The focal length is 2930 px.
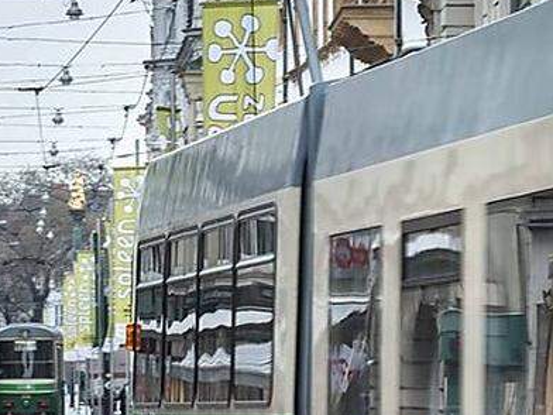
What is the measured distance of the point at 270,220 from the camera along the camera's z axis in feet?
47.9

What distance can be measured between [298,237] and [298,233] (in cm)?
3

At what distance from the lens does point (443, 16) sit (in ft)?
152

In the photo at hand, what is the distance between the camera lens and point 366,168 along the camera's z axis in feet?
41.9

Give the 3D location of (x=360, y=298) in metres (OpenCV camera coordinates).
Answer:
(0.36, 0.39, 12.71)

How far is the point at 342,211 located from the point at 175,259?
4.29 m

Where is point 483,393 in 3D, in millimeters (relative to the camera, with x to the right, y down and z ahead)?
(768, 689, 10863)

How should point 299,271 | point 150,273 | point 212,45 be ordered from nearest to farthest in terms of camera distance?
point 299,271, point 150,273, point 212,45

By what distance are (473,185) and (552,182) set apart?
997 mm

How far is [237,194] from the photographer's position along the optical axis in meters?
15.5

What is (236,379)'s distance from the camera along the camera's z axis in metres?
15.2

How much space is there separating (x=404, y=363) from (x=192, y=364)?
464 cm

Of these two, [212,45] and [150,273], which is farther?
[212,45]

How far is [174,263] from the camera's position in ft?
57.0

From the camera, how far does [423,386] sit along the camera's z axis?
1165cm

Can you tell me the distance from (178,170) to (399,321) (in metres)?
5.66

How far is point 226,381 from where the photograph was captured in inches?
608

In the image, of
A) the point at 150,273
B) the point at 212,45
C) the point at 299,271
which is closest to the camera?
the point at 299,271

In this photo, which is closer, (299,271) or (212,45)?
(299,271)

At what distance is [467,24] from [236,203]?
31073 mm

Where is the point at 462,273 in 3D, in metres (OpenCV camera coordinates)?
(0.71, 0.25, 11.18)

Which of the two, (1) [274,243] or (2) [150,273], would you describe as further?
(2) [150,273]

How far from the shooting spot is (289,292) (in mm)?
14054
